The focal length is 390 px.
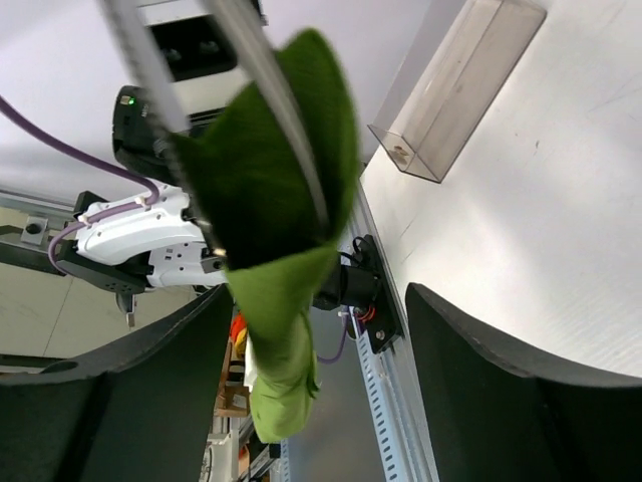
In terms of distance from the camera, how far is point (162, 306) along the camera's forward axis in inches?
112.39

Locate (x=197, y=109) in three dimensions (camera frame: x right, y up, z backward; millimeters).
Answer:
(-63, 68, -195)

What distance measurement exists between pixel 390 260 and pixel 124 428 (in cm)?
56.1

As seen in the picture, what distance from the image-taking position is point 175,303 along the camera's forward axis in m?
2.92

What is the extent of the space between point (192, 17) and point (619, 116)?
350 mm

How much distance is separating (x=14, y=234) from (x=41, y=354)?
2.05m

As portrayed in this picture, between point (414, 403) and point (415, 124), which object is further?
point (415, 124)

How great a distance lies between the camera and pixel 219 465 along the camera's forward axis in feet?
3.32

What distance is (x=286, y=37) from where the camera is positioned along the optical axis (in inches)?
24.62

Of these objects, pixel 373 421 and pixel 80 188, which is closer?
pixel 373 421

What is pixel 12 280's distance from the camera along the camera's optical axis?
2501 millimetres

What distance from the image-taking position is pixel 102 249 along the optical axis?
42.0 centimetres

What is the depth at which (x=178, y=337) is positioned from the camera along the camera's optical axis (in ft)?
0.31

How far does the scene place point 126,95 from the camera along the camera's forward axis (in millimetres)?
260

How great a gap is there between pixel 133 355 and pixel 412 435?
47.8 cm

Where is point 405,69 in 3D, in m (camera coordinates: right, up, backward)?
(0.144, 0.304, -0.672)

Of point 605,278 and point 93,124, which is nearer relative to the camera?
point 605,278
